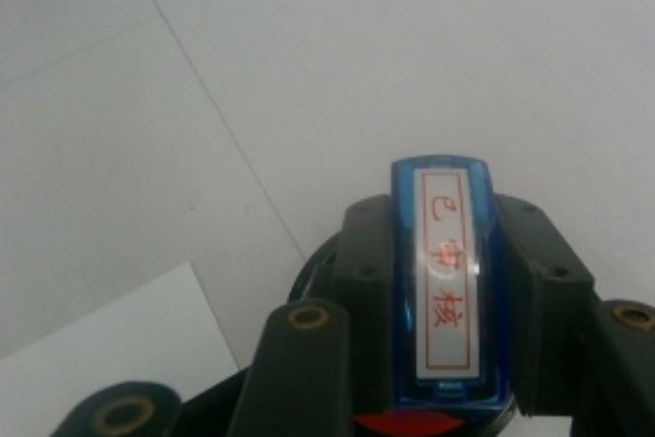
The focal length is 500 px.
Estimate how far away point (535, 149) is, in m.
0.173
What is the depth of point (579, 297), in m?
0.075
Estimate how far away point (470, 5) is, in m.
0.198
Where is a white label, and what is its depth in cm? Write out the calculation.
Location: (447, 343)
Endpoints: (445, 169), (448, 377)
Apparent span = √((448 − 445)² + (377 − 169)²) = 208 px
Real span ≈ 3.8 cm
Depth = focal length × real span ÷ apparent span = 500 × 3.8 ÷ 208 = 9.1 cm
